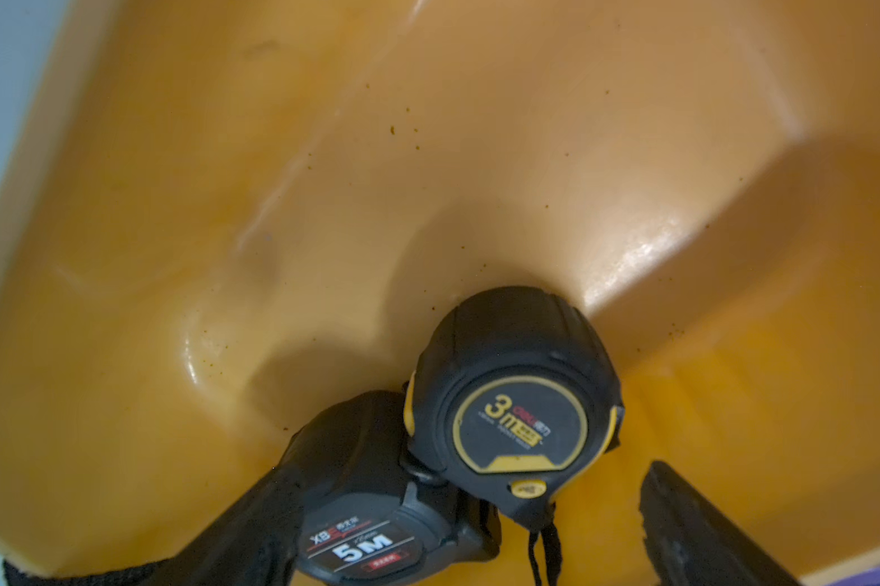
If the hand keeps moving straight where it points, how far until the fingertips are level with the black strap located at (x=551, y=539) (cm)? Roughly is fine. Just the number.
1
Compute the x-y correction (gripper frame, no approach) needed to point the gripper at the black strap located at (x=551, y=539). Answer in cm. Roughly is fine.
right by 3, down by 4
